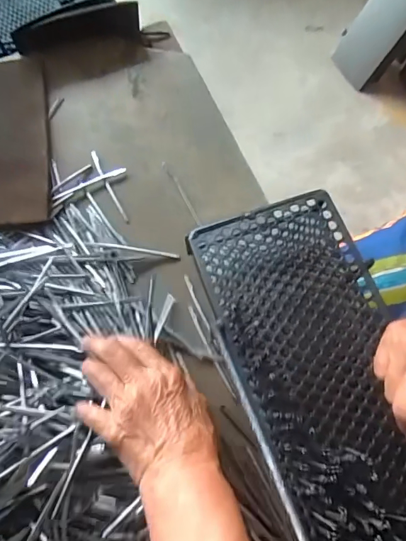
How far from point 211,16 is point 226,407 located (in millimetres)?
1182

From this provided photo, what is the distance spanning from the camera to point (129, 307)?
455mm

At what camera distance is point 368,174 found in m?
1.080

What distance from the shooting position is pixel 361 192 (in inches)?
42.29

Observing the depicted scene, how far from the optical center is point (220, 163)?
1.728 ft

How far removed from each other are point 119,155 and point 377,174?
78.3 centimetres

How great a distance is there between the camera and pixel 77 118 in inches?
21.35

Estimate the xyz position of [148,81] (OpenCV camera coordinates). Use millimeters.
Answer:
(-73, -256, 562)

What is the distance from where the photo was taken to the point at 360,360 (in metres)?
0.373

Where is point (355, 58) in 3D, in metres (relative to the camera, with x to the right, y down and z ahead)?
(0.449, -0.624, 1.213)

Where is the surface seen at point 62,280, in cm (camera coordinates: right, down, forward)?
(-15.0, 1.0, 46.1)

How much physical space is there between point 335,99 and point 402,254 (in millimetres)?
877

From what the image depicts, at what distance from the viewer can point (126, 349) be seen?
15.73 inches

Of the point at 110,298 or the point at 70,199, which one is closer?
the point at 110,298

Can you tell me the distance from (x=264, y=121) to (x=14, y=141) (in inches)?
32.13

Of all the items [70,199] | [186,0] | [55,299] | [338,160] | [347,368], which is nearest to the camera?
[347,368]

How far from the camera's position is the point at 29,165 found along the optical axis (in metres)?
0.515

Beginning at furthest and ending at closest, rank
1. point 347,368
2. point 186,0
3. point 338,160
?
point 186,0
point 338,160
point 347,368

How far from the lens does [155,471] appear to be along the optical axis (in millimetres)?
337

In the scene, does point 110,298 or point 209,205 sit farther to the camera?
point 209,205

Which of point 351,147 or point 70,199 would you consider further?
point 351,147

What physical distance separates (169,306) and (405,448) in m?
0.252

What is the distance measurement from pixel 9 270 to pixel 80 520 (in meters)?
0.250
